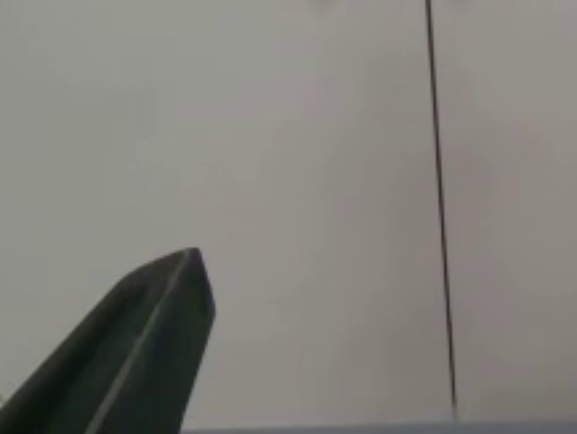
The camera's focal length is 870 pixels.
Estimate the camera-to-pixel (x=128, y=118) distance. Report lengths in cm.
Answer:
60.7 centimetres
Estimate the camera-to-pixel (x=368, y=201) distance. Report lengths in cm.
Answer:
62.1 centimetres
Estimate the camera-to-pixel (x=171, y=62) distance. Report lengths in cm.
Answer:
57.7 centimetres
